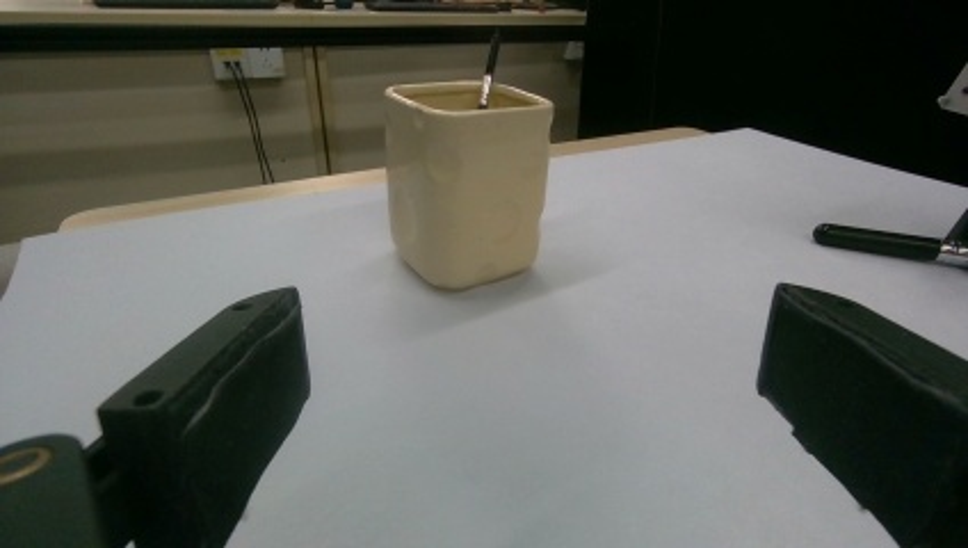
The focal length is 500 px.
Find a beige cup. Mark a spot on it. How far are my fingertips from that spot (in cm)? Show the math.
Where the fingertips would meet: at (527, 307), depth ≈ 11.4 cm
Beige cup: at (464, 154), depth ≈ 25.6 cm
Ahead = object depth − fingertip depth = 25.6 − 11.4 = 14.2 cm
Right of the fingertips ≈ -2.0 cm
Down from the fingertips ≈ -6.9 cm
Total distance = √(ahead² + right² + down²) = √(14.2² + (-2.0)² + (-6.9)²) = 15.9 cm
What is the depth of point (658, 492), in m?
0.19
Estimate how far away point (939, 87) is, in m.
0.86
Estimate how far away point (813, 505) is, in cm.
18.9
